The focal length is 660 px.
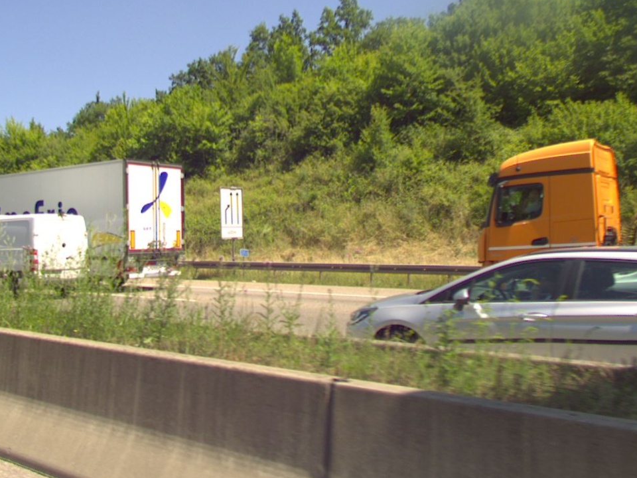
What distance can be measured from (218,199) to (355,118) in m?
13.5

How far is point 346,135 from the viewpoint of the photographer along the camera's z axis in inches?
1428

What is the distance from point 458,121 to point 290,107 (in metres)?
10.3

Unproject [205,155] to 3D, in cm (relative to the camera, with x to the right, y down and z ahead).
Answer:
(-714, -510, 4124)

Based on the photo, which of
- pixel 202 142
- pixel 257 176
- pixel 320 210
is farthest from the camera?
pixel 202 142

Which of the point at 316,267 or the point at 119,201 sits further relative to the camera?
the point at 316,267

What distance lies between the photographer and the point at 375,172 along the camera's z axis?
32.1 metres

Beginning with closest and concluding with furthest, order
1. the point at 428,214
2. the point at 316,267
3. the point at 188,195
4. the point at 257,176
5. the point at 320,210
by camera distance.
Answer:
the point at 188,195 → the point at 316,267 → the point at 428,214 → the point at 320,210 → the point at 257,176

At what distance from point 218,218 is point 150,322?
12621 mm

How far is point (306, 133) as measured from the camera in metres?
37.3

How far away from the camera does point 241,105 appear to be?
1686 inches

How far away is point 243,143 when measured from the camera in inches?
1581

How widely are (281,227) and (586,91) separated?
51.1ft

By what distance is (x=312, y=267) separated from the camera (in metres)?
24.0

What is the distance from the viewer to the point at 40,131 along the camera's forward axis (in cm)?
5698

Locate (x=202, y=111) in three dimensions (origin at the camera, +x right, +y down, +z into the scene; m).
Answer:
(-7.51, -8.07, 42.30)

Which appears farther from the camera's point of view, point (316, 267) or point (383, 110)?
point (383, 110)

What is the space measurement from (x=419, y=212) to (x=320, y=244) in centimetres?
436

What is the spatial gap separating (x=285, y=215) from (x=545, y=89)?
13125 mm

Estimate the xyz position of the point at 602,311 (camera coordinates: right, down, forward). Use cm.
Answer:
(246, 61, 641)

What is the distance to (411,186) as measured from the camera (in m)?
30.1

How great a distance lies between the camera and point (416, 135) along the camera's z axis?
111ft

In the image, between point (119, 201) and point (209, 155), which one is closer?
point (119, 201)
